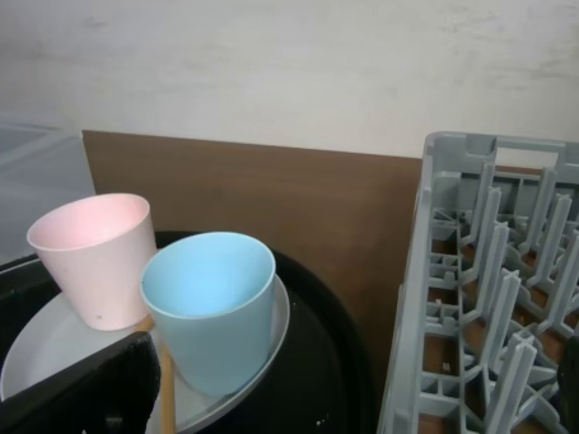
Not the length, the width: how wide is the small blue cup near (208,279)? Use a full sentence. The true width of the small blue cup near (208,279) is 6.7 cm.
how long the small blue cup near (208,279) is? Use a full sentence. Tip to tip, the small blue cup near (208,279) measures about 9.8 cm.
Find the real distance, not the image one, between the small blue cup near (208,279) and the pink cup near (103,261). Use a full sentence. Going straight from the small blue cup near (208,279) to the pink cup near (103,261) covers 6.8 cm.
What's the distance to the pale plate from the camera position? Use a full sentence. Seen from the camera, the pale plate lies at a depth of 29.7 cm.
